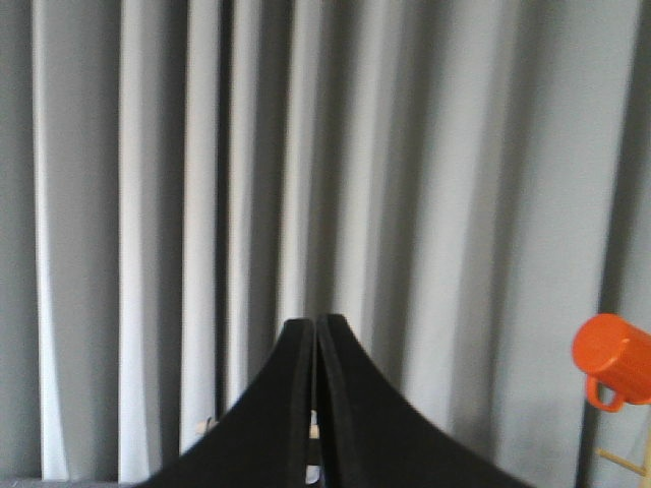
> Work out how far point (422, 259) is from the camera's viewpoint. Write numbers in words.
Sixty-five centimetres.
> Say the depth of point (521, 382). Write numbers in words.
Sixty-eight centimetres.
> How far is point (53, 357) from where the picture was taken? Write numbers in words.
Sixty-five centimetres.
